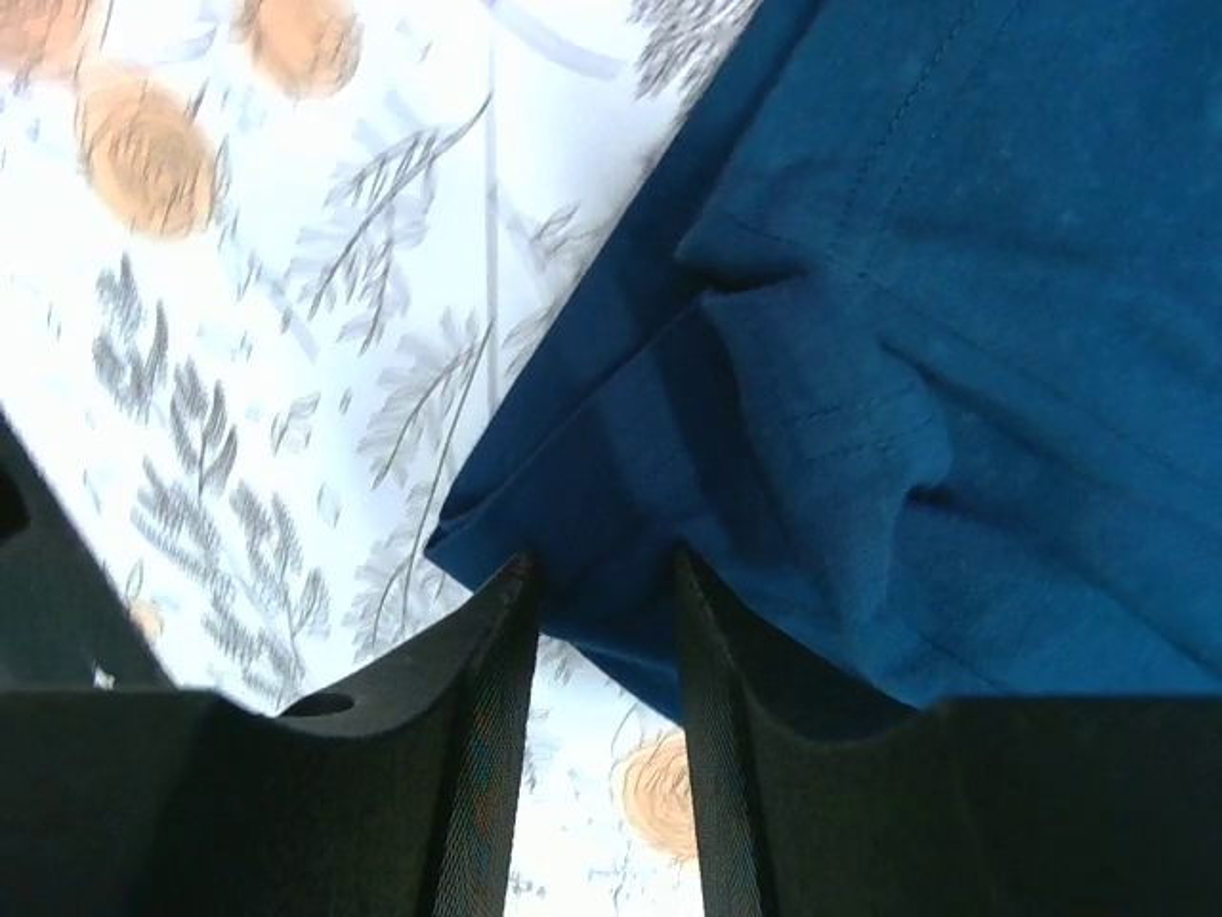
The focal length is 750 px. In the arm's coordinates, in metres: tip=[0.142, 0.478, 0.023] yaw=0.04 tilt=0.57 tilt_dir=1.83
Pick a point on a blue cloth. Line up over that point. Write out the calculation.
Blue cloth: at (909, 383)
Where the gripper would land: (604, 563)
Offset right in the image ≈ 0.053 m
Offset up in the image ≈ 0.039 m
Image right, in the arm's axes = (cos(yaw), sin(yaw)) = (cos(0.04), sin(0.04)) = (0.999, 0.040)
Image up, in the arm's axes = (-sin(yaw), cos(yaw)) = (-0.040, 0.999)
Move = offset right · image right + offset up · image up = 0.053 · (0.999, 0.040) + 0.039 · (-0.040, 0.999) = (0.051, 0.041) m
New position = tip + move = (0.142, 0.478) + (0.051, 0.041) = (0.193, 0.519) m
Length of the move = √(0.051² + 0.041²) = 0.065 m
Lined up already (within 0.02 m)? 0.065 ≥ 0.02, so no
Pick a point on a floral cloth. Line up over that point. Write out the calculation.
Floral cloth: at (298, 224)
Where the gripper would land: (604, 563)
Offset right in the image ≈ -0.058 m
Offset up in the image ≈ 0.064 m
Image right, in the arm's axes = (cos(yaw), sin(yaw)) = (cos(0.04), sin(0.04)) = (0.999, 0.040)
Image up, in the arm's axes = (-sin(yaw), cos(yaw)) = (-0.040, 0.999)
Move = offset right · image right + offset up · image up = -0.058 · (0.999, 0.040) + 0.064 · (-0.040, 0.999) = (-0.061, 0.062) m
New position = tip + move = (0.142, 0.478) + (-0.061, 0.062) = (0.081, 0.540) m
Length of the move = √((-0.061)² + 0.062²) = 0.087 m
Lined up already (within 0.02 m)? 0.087 ≥ 0.02, so no
